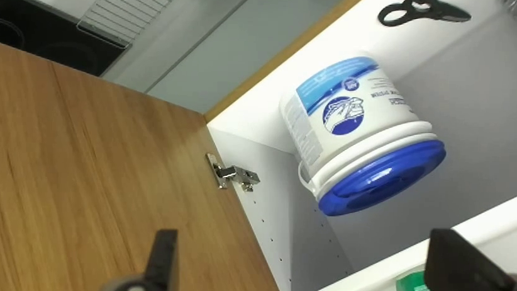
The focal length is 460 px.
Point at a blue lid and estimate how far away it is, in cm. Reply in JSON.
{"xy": [383, 181], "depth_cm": 63.4}
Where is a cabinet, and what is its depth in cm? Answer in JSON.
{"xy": [484, 125], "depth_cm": 75.4}
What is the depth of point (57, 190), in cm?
41.0
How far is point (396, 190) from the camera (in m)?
0.684
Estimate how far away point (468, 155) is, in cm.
76.6
